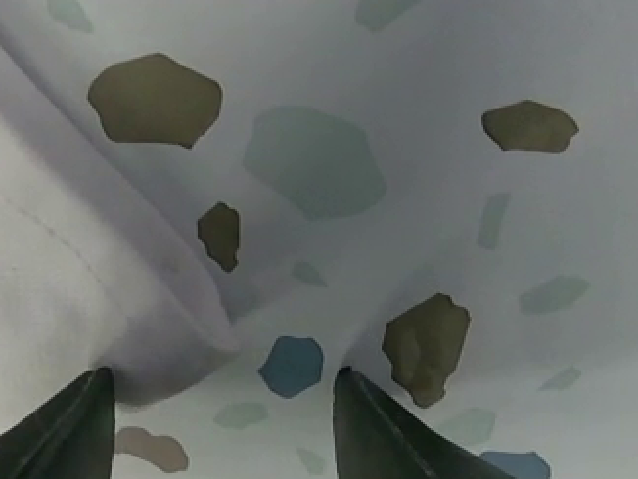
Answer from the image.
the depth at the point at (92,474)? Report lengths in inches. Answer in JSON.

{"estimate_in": 4.7}

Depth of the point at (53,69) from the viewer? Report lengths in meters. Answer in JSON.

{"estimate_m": 0.119}

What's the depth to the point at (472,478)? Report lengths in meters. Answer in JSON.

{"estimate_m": 0.092}

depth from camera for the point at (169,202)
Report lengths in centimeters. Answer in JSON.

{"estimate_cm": 13.1}

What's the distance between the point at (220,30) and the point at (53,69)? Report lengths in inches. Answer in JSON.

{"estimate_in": 1.1}

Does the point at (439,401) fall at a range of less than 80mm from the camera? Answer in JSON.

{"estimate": false}

